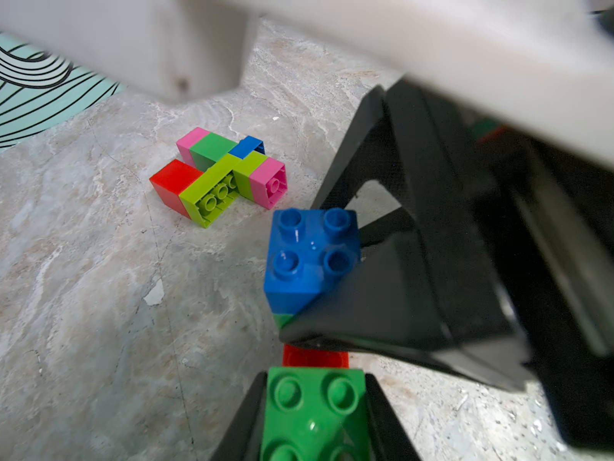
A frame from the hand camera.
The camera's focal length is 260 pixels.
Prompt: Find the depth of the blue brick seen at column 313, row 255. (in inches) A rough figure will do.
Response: 3 in.

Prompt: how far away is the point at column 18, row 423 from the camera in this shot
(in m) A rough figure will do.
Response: 0.16 m.

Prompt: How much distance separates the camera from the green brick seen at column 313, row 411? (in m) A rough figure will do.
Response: 0.07 m.

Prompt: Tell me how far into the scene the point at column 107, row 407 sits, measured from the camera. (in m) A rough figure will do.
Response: 0.16 m.

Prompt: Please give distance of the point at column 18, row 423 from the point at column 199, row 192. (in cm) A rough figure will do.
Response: 18 cm.

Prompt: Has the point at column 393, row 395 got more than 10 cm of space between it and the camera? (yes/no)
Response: Yes.

